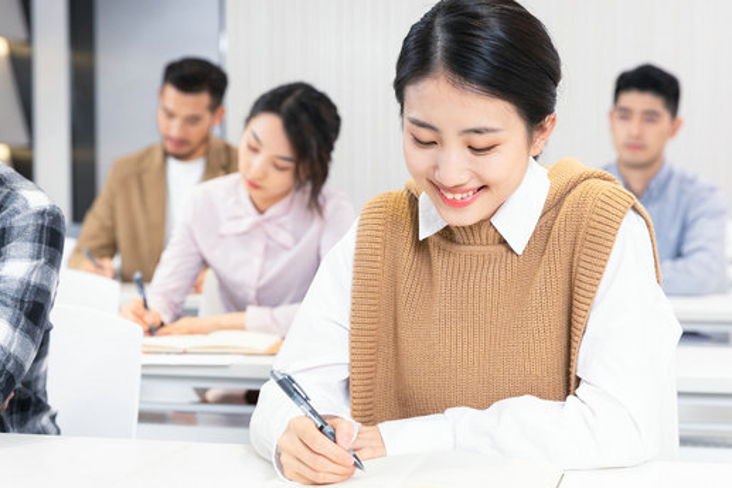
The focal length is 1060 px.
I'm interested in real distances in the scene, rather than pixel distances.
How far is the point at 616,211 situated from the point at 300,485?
1.86 feet

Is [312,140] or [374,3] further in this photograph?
[374,3]

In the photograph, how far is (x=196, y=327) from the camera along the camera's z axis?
104 inches

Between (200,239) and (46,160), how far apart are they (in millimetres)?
3465

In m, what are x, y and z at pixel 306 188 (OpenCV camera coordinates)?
(-0.16, -0.15, 2.92)

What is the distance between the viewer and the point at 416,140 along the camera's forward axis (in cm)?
143

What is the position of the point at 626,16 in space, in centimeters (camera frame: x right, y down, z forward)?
(145, -127, 591)

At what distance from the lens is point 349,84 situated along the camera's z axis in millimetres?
6155

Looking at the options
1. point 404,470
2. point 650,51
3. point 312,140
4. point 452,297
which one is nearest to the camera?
point 404,470

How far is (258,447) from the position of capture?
4.62ft

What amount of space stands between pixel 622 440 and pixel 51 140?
5.35m

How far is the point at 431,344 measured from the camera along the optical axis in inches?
60.9

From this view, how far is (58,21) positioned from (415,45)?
5.08m

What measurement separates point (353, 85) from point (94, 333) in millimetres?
4450

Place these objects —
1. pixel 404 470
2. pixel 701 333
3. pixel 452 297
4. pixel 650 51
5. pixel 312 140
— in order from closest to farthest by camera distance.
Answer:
pixel 404 470 → pixel 452 297 → pixel 312 140 → pixel 701 333 → pixel 650 51

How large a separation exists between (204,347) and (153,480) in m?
1.06

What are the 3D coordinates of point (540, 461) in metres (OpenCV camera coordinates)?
(0.21, 0.27, 1.30)

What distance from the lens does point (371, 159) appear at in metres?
6.11

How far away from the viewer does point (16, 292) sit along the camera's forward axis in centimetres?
149

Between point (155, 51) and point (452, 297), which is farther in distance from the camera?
point (155, 51)

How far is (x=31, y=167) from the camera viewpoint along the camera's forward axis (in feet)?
20.2

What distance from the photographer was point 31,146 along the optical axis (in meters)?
6.15

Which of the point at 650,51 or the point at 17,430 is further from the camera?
the point at 650,51
